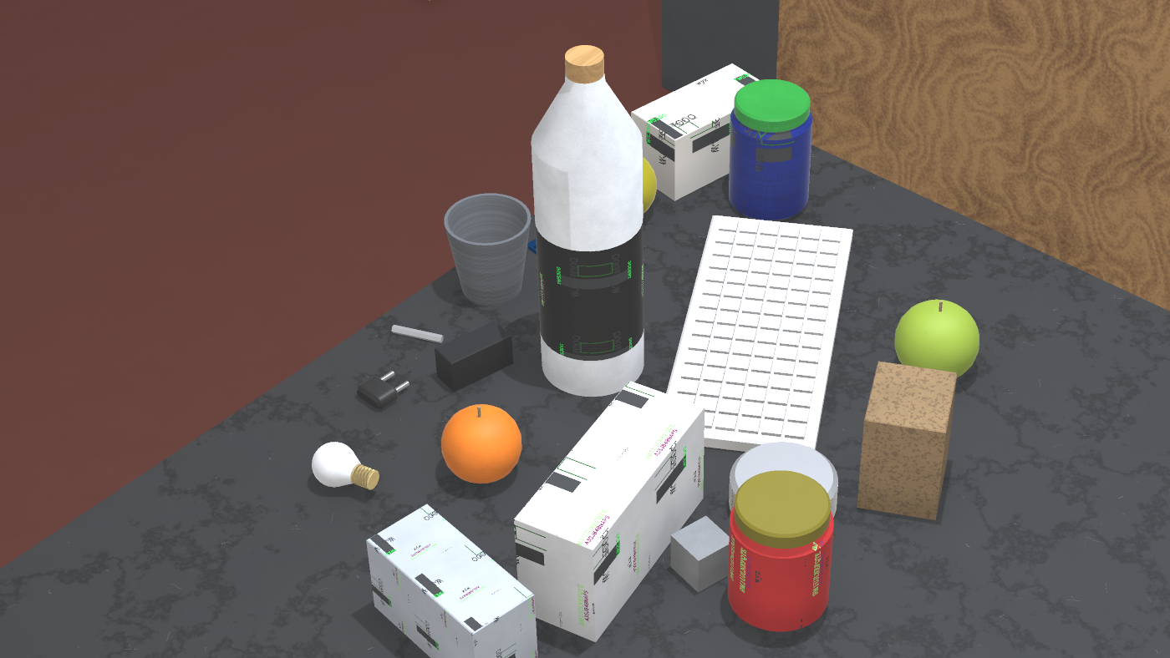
From the viewpoint of this photo, the block @ x=700, y=554 is 5.2 feet away.
Measured in 3D, the distance from the box @ x=691, y=131 to the bulb @ x=342, y=467 is 1.6 feet.
Between pixel x=480, y=362 and the block @ x=700, y=554, the distance is 1.0 feet.
The depth of the box @ x=691, y=131 minus the depth of the bulb @ x=342, y=467 comes out to 0.9 feet.
The image puts pixel x=50, y=455 at a depth of 9.3 feet.
The camera sees pixel x=724, y=330 at a depth of 6.0 feet.
